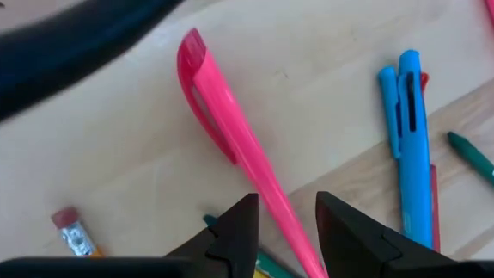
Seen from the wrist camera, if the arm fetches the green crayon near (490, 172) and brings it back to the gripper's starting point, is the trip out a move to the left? No.
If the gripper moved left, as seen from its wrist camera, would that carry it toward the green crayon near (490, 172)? No.
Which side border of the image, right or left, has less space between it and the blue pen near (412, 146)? Right.
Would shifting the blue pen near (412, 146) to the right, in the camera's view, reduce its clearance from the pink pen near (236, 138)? No.
